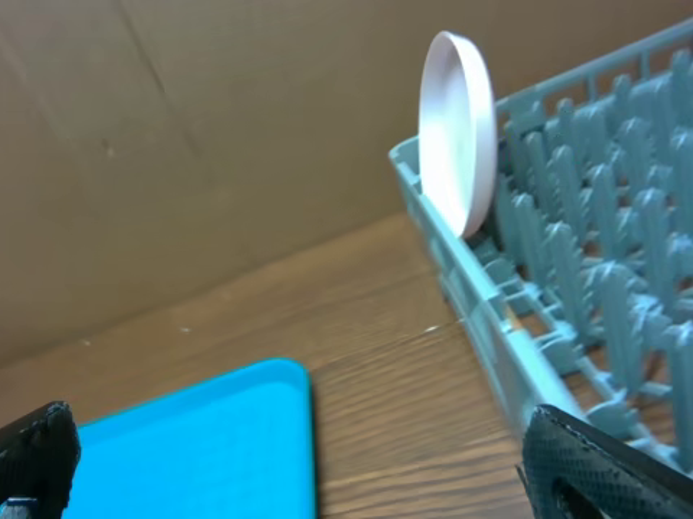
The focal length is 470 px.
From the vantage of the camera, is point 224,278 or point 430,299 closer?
point 430,299

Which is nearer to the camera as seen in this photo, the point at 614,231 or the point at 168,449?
the point at 614,231

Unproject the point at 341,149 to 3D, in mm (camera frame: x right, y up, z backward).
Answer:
(-7, 137, -583)

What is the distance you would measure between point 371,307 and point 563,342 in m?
0.20

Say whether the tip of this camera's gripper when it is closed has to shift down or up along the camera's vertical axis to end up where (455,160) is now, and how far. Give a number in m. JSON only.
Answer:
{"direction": "up", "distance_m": 0.129}

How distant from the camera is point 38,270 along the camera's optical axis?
2.042ft

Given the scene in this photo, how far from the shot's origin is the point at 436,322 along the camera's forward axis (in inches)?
15.91

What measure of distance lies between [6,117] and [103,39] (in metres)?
0.16

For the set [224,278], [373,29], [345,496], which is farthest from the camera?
[224,278]

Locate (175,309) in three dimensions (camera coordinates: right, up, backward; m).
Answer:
(-0.240, -0.070, -0.636)

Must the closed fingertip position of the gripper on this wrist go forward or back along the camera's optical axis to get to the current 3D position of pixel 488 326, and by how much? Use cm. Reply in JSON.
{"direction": "forward", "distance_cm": 15.7}

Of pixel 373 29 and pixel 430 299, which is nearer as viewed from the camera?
pixel 430 299

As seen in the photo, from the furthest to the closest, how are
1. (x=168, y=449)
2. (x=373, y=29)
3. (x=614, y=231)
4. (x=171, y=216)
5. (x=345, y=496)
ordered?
(x=171, y=216), (x=373, y=29), (x=168, y=449), (x=614, y=231), (x=345, y=496)

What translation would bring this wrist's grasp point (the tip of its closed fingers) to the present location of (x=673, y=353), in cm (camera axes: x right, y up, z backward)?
(13.7, -0.3, -10.2)

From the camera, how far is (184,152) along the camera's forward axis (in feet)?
1.85

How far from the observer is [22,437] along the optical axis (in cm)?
7.2

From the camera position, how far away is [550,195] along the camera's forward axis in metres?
0.47

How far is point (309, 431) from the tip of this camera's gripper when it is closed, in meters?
0.25

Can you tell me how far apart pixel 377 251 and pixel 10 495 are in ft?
1.62

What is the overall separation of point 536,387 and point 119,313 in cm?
63.2

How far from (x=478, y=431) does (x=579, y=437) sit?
0.23m

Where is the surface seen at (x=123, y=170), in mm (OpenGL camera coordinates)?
(-284, 113, -569)

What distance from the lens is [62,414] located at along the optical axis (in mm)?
86

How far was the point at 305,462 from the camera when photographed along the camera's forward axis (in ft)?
1.02

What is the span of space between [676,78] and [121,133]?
589 mm

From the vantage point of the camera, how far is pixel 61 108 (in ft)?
1.73

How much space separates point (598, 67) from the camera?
494 millimetres
